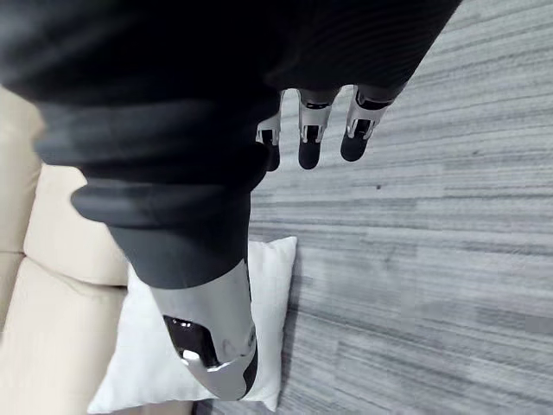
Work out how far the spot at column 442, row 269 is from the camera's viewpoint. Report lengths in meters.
0.496 meters
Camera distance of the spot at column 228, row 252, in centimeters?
6.7 centimeters
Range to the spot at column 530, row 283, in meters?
0.423 meters
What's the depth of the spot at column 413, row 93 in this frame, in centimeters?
59.3 centimeters
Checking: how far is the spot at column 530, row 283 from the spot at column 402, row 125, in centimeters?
38.1 centimeters
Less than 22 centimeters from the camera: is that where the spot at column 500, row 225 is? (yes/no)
no
